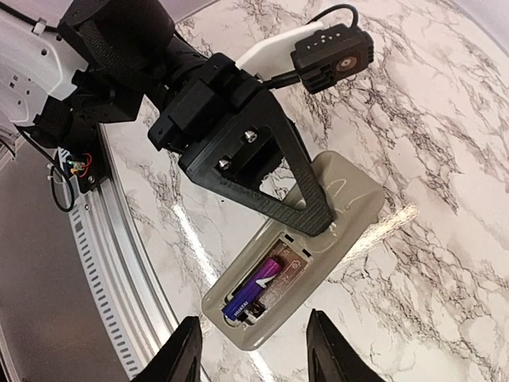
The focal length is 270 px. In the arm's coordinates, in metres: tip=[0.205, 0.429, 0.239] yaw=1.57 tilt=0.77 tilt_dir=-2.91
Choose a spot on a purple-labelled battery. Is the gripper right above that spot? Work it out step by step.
Purple-labelled battery: pixel (253, 288)
Spot straight below the gripper: (274, 305)
Offset right in the image ≈ -0.011 m
Offset up in the image ≈ 0.010 m
Image right, in the arm's axes = (cos(yaw), sin(yaw)) = (cos(1.57), sin(1.57)) = (0.001, 1.000)
Image up, in the arm's axes = (-sin(yaw), cos(yaw)) = (-1.000, 0.001)
Move = offset right * image right + offset up * image up = -0.011 * (0.001, 1.000) + 0.010 * (-1.000, 0.001) = (-0.010, -0.011) m
New position = tip + move = (0.205, 0.429) + (-0.010, -0.011) = (0.195, 0.418) m
Length of the move = sqrt((-0.010)^2 + (-0.011)^2) = 0.015 m
Lined up (within 0.02 m)? 0.015 < 0.02, so yes
